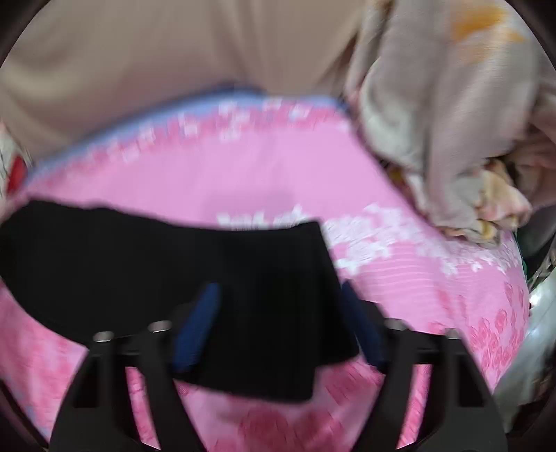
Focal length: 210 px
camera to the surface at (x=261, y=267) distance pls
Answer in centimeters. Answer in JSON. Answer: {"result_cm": 15.8}
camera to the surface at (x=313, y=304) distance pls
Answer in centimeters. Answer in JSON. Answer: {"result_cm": 13.3}
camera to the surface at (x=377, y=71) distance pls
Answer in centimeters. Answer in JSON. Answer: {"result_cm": 19.7}
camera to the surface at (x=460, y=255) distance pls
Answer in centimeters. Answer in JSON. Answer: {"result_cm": 18.8}
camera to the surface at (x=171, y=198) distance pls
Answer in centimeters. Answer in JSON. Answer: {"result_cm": 24.1}
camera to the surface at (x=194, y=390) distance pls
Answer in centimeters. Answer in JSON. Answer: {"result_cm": 11.2}
